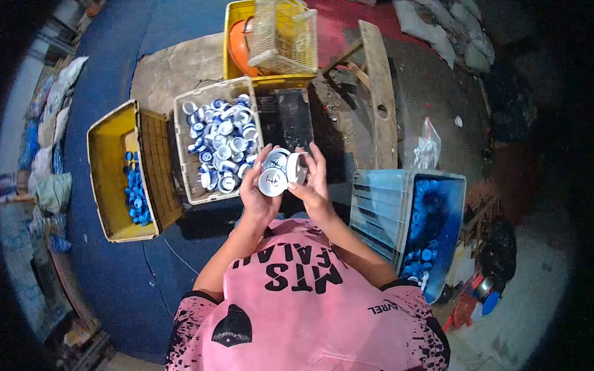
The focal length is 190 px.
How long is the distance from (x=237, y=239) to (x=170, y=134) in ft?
2.682

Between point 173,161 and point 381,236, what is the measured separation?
1.029 m

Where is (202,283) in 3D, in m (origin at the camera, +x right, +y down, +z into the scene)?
(-0.204, 0.214, 0.339)

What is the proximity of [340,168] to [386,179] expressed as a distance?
2.898 ft

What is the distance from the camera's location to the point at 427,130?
4.977ft

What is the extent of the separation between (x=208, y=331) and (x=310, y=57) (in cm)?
102.1

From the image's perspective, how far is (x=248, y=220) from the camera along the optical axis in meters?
0.374

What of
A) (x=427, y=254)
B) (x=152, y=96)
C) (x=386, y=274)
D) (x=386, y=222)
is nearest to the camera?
(x=386, y=274)

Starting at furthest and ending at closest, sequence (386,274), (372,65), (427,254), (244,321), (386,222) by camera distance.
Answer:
(372,65) > (427,254) > (386,222) > (386,274) > (244,321)

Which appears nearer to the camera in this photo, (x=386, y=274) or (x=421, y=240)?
(x=386, y=274)

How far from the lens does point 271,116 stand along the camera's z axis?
0.867 meters

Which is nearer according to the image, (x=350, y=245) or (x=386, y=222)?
(x=350, y=245)

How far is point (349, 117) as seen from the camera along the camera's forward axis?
4.768 ft

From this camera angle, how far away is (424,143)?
1489mm

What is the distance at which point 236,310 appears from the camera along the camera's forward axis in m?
0.191

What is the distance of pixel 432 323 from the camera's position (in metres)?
0.201

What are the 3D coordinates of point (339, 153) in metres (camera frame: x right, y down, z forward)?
(0.337, -0.253, 1.471)

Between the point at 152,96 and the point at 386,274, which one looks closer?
the point at 386,274

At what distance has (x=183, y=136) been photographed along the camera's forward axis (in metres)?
0.683

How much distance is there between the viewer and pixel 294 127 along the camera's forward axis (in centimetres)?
87.8

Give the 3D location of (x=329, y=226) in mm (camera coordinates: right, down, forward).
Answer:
(63, 77, 356)

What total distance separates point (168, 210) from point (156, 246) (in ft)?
2.975

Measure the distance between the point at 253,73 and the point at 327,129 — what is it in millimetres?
796
